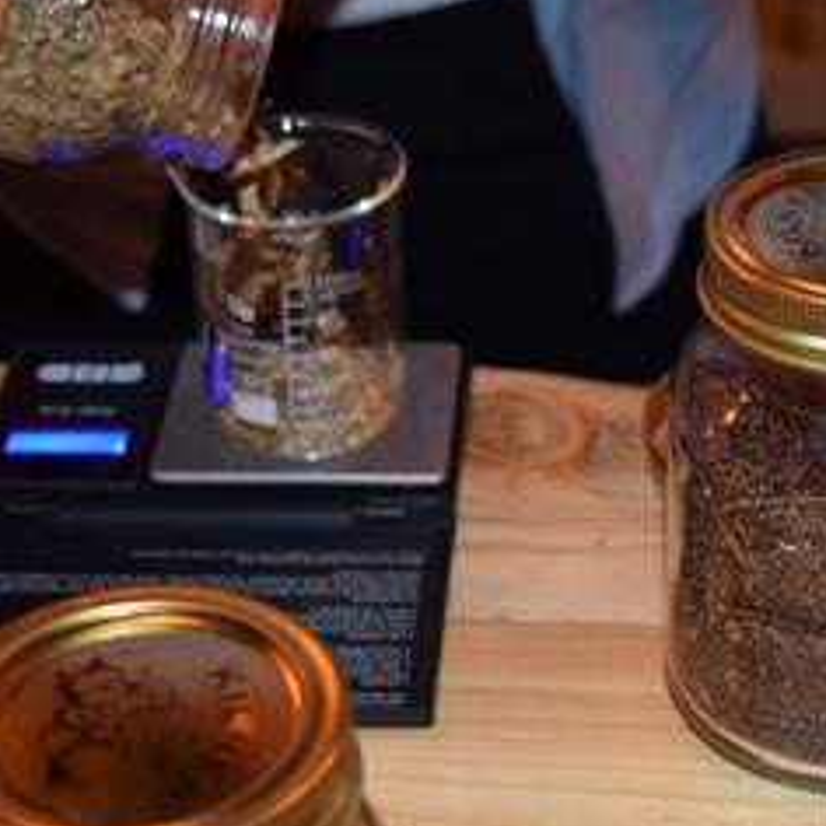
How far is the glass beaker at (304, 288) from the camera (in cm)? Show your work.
Opposite edges: (289, 113), (289, 460)
Actual span ≈ 12.6 cm
Span in the image = 460 - 113 = 347 px
Focal length ≈ 2260 px
Depth = focal length · actual span / span in the image = 2260 · 12.6 / 347 = 82.1 cm
